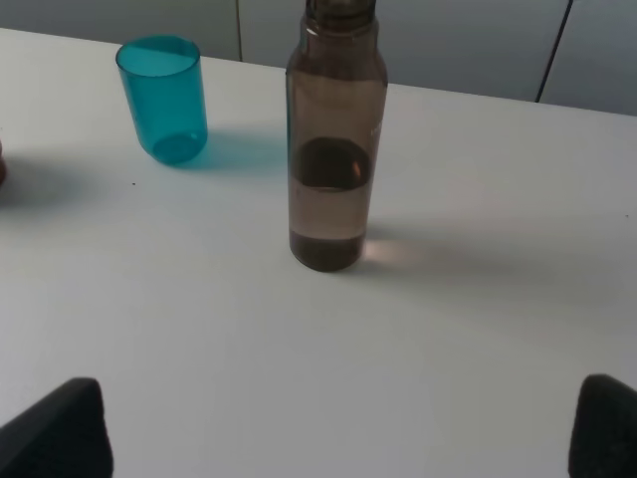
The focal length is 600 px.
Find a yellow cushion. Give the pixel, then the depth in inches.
Not in frame.
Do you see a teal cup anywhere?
Yes.
